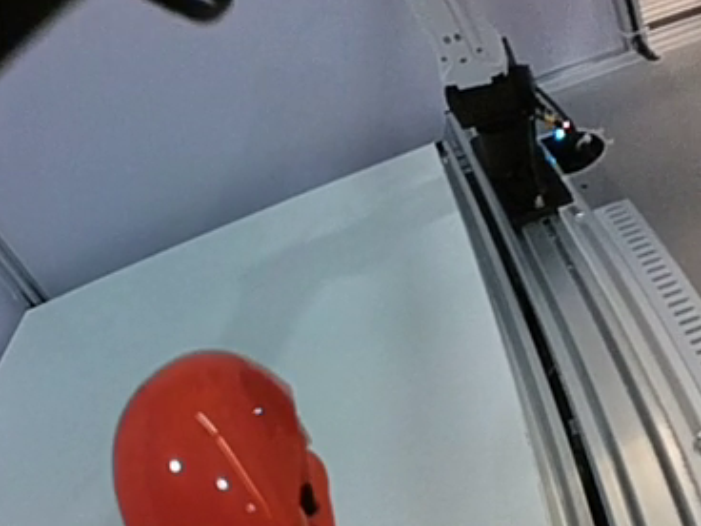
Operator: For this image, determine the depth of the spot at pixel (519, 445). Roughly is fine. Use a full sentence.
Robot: The z-distance from the camera to the spot at pixel (519, 445) is 44 centimeters.
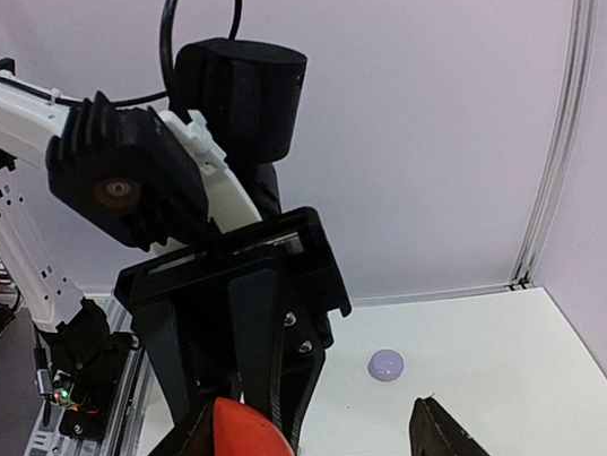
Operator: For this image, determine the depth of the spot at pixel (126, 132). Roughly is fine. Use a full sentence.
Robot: The z-distance from the camera to the spot at pixel (126, 132) is 9 centimeters.
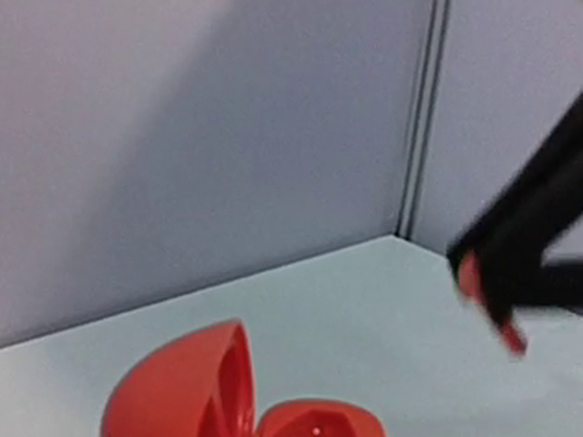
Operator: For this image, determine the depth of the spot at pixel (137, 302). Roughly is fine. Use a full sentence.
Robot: The z-distance from the camera to the spot at pixel (137, 302) is 73 centimeters.
